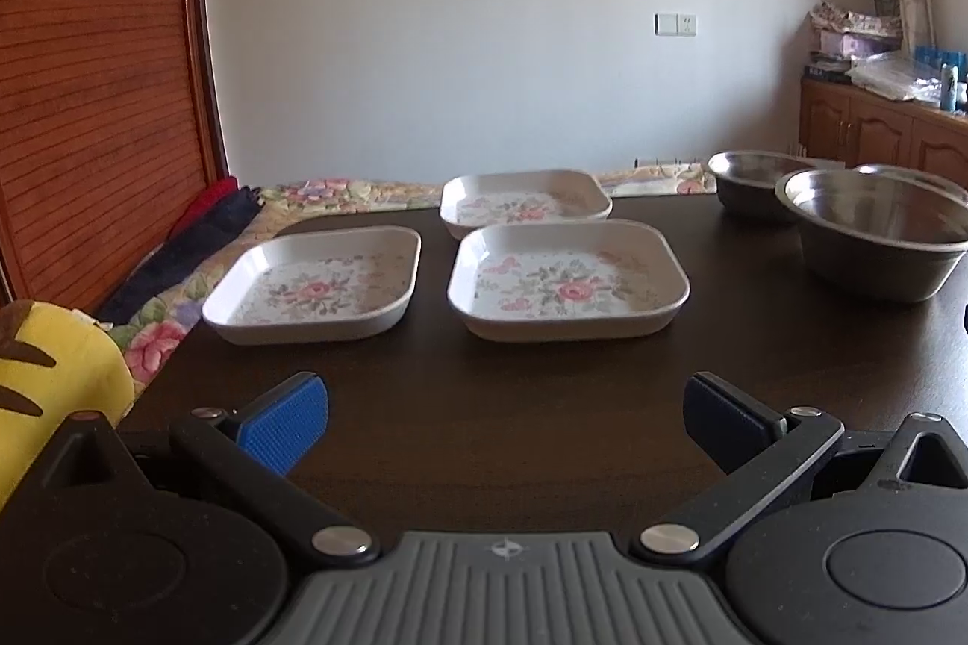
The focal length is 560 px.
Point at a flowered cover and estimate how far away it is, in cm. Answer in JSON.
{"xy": [149, 339], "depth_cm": 68.2}
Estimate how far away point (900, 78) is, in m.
1.482
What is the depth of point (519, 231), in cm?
42.9
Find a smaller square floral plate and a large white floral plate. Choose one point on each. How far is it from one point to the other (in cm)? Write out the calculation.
Smaller square floral plate: pixel (336, 285), depth ≈ 39.6 cm
Large white floral plate: pixel (547, 194), depth ≈ 55.2 cm
Offset across the image ≈ 18.3 cm
Depth offset = 55.2 - 39.6 = 15.6 cm
Straight-line distance = √(offset across the image² + depth offset²) = √(18.3² + 15.6²) = 24.0 cm
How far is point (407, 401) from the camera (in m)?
0.273
